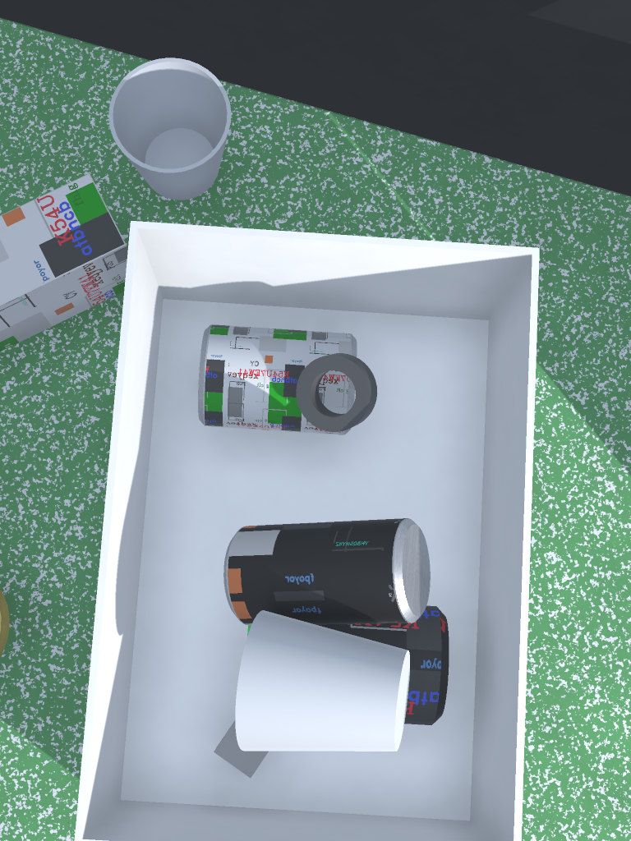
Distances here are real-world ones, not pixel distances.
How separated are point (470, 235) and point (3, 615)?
1.489 feet

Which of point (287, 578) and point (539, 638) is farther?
point (539, 638)

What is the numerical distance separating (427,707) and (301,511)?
17.7 cm

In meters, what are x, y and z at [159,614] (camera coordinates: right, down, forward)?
(-0.114, 0.143, 0.896)

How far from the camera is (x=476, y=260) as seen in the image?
0.796 meters

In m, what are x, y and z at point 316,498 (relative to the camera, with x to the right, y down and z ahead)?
(0.001, 0.058, 0.914)

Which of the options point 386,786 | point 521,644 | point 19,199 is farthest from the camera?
point 19,199

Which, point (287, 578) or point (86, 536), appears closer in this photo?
point (287, 578)

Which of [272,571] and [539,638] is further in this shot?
[539,638]

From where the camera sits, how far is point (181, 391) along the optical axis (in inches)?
36.42

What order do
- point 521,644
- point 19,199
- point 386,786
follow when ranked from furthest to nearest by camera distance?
point 19,199 → point 386,786 → point 521,644

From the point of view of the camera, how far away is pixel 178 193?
92.9 cm

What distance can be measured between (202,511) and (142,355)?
13.8cm

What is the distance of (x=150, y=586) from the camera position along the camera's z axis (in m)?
0.900

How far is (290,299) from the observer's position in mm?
916

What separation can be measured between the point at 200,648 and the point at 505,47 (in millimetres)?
738

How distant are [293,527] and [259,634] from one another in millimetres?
84

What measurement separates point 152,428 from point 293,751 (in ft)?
0.852

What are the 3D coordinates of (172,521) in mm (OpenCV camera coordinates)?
(-106, 75, 908)

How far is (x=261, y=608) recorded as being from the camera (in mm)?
784

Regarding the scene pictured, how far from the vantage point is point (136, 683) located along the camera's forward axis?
88.8 centimetres

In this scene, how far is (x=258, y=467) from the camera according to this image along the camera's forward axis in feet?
3.008

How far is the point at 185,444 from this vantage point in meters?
0.918
